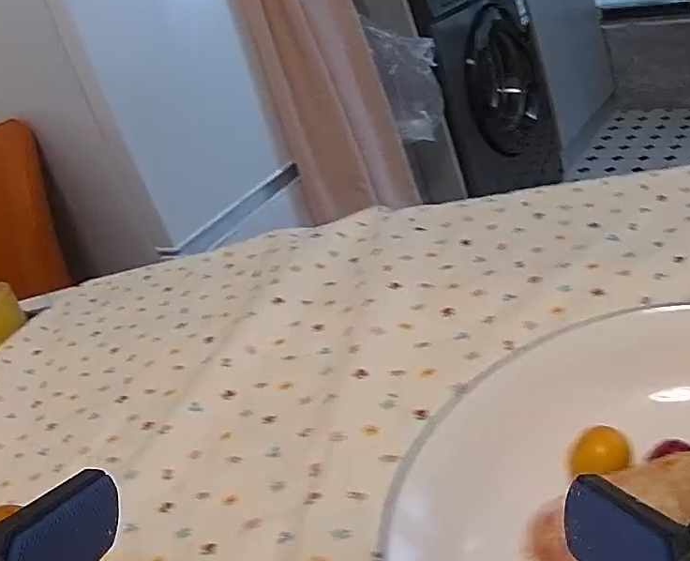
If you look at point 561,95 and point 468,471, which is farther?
point 561,95

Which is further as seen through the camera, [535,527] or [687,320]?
[687,320]

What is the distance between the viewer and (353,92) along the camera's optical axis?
4.342 ft

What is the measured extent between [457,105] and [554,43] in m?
0.703

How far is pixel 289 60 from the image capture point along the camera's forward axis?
125.3cm

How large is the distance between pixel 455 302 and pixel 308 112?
945 millimetres

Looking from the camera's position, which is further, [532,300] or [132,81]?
[132,81]

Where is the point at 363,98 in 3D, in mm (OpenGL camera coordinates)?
(36, 357, -1340)

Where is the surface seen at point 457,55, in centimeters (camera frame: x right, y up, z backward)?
(28.3, 57.1, -170.0)

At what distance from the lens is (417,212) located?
549 millimetres

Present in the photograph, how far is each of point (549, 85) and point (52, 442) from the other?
80.48 inches

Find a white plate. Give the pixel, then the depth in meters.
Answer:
(516, 404), 0.276 meters

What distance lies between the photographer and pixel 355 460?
1.049ft

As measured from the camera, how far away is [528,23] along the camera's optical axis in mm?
2005

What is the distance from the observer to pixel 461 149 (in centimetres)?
173.4

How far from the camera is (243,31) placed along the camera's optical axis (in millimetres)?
1203

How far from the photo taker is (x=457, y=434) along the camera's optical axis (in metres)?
0.266

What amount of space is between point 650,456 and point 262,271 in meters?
0.366
